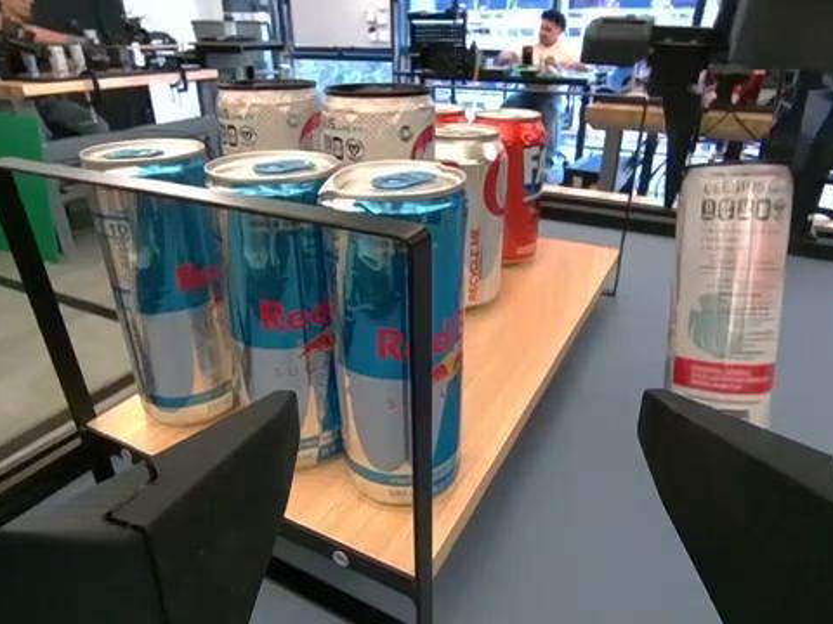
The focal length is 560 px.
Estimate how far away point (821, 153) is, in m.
0.291
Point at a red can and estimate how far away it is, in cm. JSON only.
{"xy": [518, 122], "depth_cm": 43.3}
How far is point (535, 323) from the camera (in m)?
0.391
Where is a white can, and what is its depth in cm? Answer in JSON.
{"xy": [736, 196], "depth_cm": 28.6}
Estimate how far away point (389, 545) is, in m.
0.222
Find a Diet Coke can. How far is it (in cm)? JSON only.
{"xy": [471, 148], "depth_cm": 36.1}
